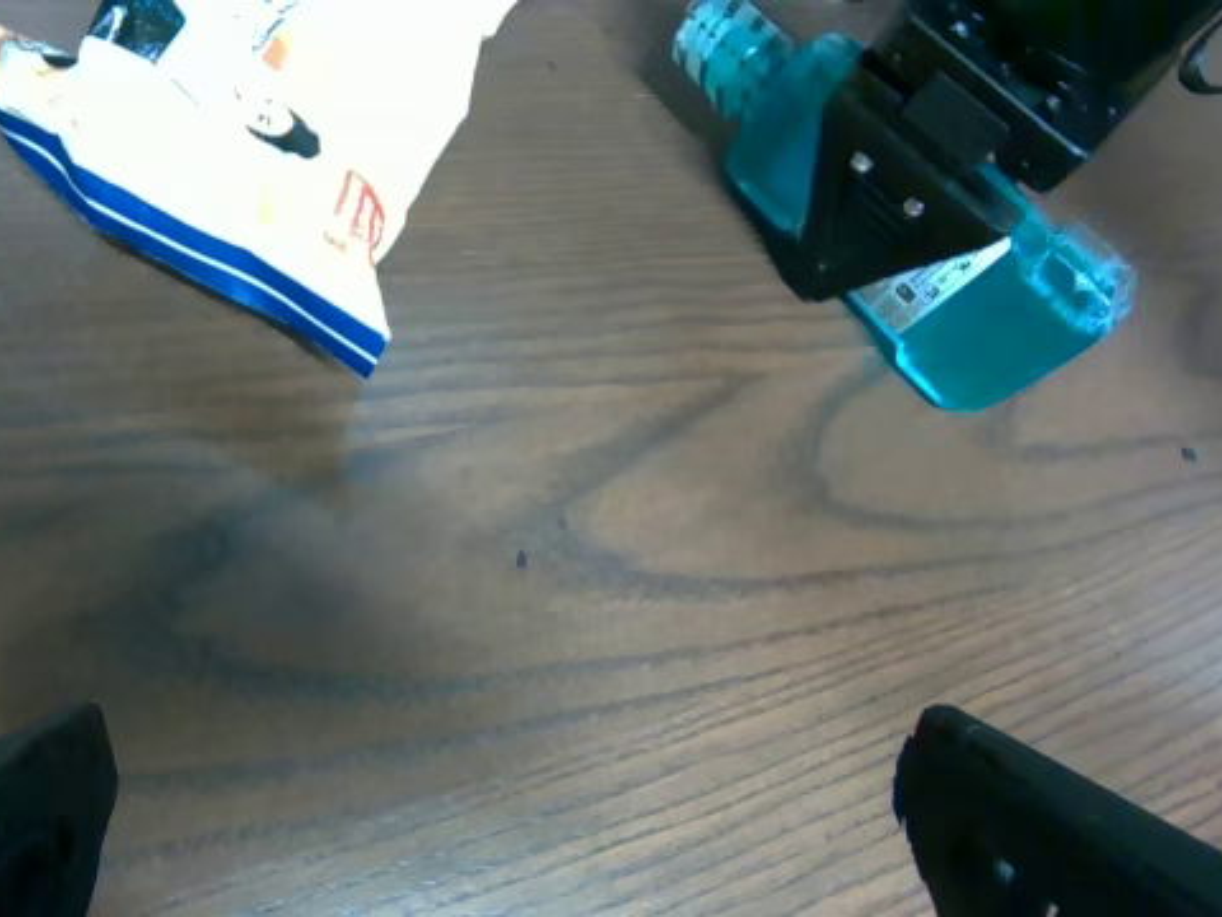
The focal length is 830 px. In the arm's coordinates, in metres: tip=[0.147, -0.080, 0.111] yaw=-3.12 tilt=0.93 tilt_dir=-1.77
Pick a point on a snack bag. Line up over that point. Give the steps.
Snack bag: at (238, 126)
Spot straight below the gripper: (354, 800)
Gap right in the picture ~ -0.048 m
Gap up in the picture ~ 0.137 m
Picture right, in the arm's axes = (cos(yaw), sin(yaw)) = (cos(-3.12), sin(-3.12)) = (-1.000, -0.022)
Picture up, in the arm's axes = (-sin(yaw), cos(yaw)) = (0.022, -1.000)
Move = gap right * picture right + gap up * picture up = -0.048 * (-1.000, -0.022) + 0.137 * (0.022, -1.000) = (0.051, -0.136) m
Goal = tip + move = (0.147, -0.080) + (0.051, -0.136) = (0.198, -0.216) m
Distance to move = sqrt(0.051**2 + (-0.136)**2) = 0.145 m
Lined up before moving (within 0.02 m)? 0.145 >= 0.02, so no
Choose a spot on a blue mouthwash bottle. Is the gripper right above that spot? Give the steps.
Blue mouthwash bottle: at (981, 319)
Spot straight below the gripper: (354, 800)
Gap right in the picture ~ 0.189 m
Gap up in the picture ~ 0.151 m
Picture right, in the arm's axes = (cos(yaw), sin(yaw)) = (cos(-3.12), sin(-3.12)) = (-1.000, -0.022)
Picture up, in the arm's axes = (-sin(yaw), cos(yaw)) = (0.022, -1.000)
Move = gap right * picture right + gap up * picture up = 0.189 * (-1.000, -0.022) + 0.151 * (0.022, -1.000) = (-0.186, -0.155) m
Goal = tip + move = (0.147, -0.080) + (-0.186, -0.155) = (-0.039, -0.235) m
Distance to move = sqrt((-0.186)**2 + (-0.155)**2) = 0.242 m
Lined up (within 0.02 m)? 0.242 >= 0.02, so no
